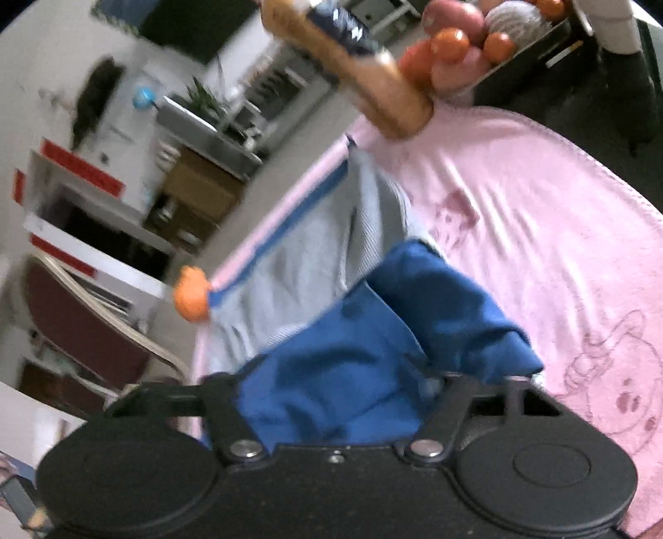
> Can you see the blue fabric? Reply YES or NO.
YES.
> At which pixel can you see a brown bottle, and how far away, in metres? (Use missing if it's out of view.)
(352, 70), 0.30 m
